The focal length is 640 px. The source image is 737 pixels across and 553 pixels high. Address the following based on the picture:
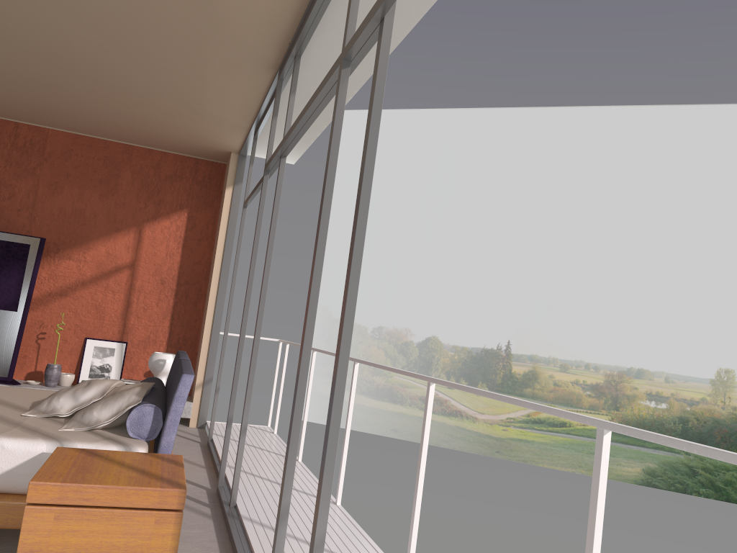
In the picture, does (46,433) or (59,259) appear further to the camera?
(59,259)

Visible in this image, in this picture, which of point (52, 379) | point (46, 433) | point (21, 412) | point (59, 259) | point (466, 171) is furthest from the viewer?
point (466, 171)

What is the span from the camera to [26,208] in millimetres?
7232

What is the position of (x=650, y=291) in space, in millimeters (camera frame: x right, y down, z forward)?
(9357, 513, 21141)

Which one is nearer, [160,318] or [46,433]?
[46,433]

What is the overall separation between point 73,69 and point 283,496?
447 cm

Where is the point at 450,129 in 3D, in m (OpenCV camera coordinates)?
(3.14, -5.63, 24.53)

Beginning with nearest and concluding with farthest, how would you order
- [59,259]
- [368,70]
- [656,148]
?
1. [368,70]
2. [59,259]
3. [656,148]

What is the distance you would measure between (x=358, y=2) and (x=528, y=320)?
20753 mm

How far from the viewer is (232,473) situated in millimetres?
4923

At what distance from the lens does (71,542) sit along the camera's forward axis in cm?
236

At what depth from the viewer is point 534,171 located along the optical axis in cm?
2311

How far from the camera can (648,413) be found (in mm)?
20662

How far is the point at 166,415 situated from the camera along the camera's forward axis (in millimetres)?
3305

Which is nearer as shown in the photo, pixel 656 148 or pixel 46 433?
pixel 46 433

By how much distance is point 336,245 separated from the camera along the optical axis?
25656 mm

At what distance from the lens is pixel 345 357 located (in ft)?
7.10

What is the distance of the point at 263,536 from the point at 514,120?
22187 millimetres

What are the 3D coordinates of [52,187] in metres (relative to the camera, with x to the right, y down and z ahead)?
(-3.63, -1.02, 7.33)

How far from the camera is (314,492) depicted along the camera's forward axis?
184 inches

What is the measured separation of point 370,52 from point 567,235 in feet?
63.4

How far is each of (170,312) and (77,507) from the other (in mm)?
5441

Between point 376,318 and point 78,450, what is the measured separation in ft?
71.4
